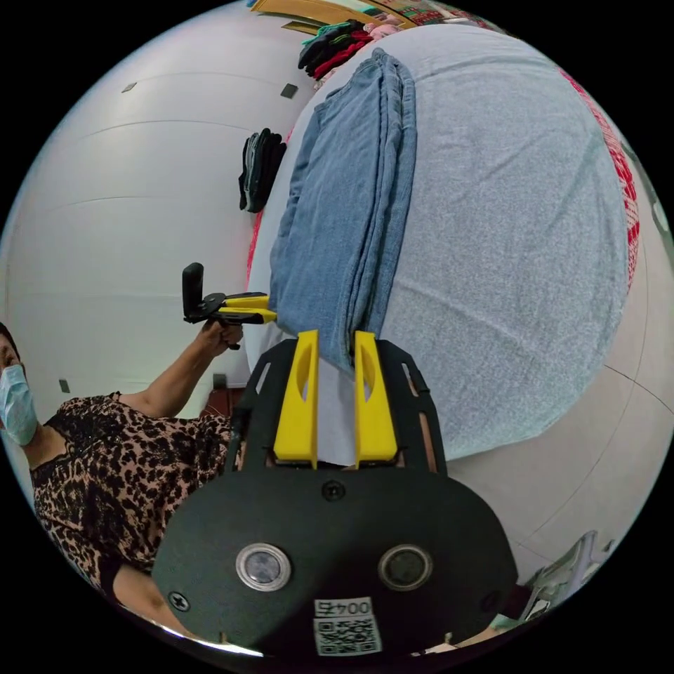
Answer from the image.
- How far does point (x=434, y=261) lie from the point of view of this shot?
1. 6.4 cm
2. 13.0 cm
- 2.
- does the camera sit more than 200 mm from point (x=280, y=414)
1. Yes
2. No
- 2.
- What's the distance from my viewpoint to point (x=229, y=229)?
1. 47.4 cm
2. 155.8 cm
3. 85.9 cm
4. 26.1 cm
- 3.
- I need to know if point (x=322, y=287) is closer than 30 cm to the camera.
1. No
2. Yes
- 2.
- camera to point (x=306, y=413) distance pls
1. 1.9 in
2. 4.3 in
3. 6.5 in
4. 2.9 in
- 4.
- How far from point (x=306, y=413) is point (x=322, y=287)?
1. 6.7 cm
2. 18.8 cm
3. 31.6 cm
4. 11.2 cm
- 2.
